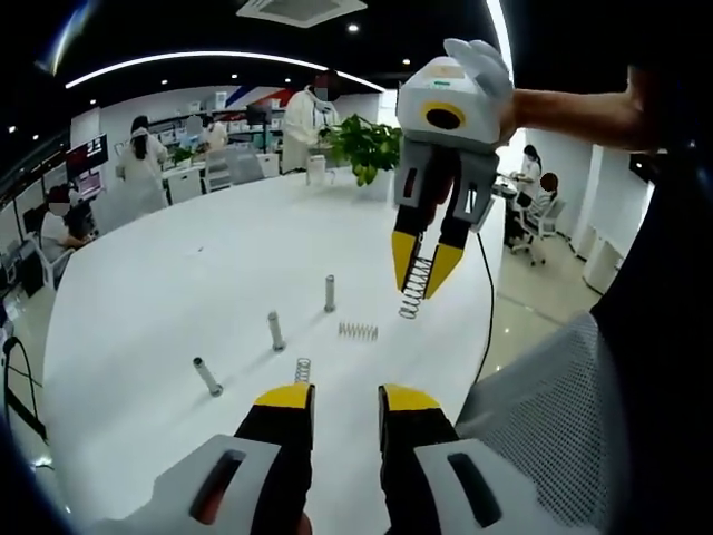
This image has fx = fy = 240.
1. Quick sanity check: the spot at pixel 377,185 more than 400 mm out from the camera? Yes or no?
yes
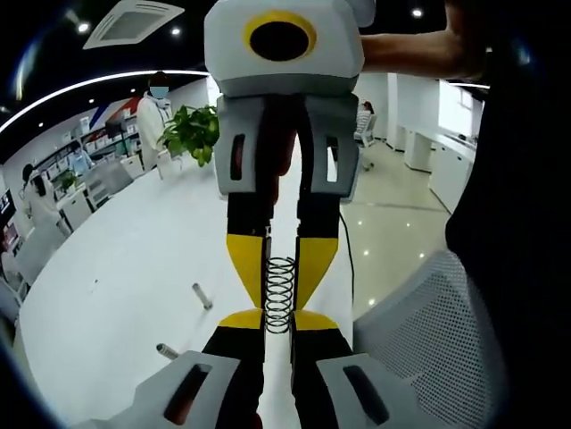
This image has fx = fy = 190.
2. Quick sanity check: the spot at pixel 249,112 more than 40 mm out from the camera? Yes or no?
yes
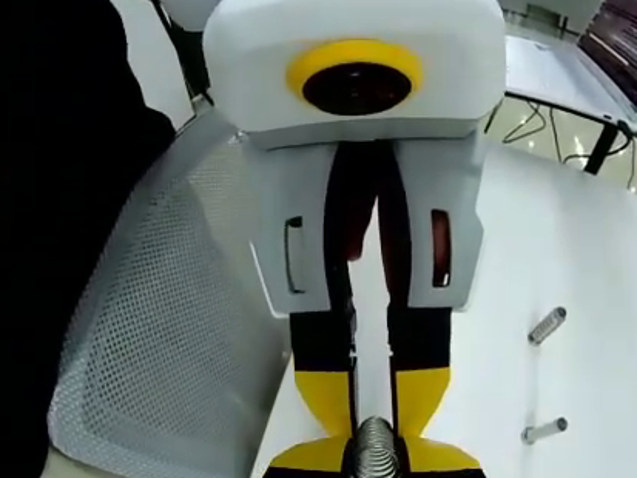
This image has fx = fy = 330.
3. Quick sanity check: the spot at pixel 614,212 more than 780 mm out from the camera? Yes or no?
no
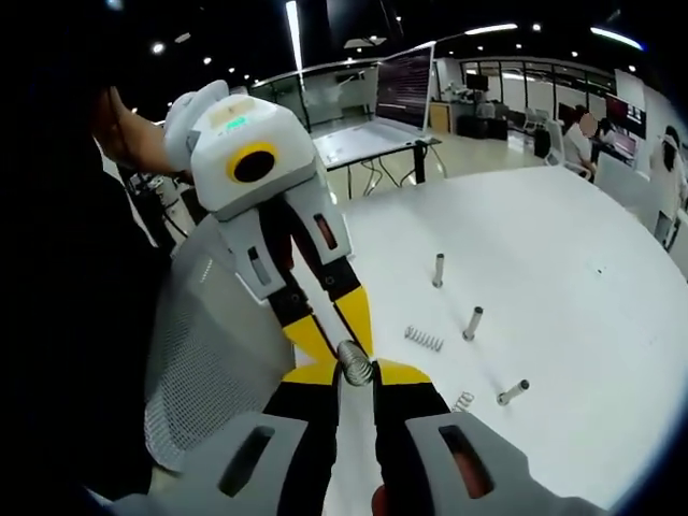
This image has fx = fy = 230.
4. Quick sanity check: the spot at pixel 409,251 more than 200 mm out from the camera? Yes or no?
yes
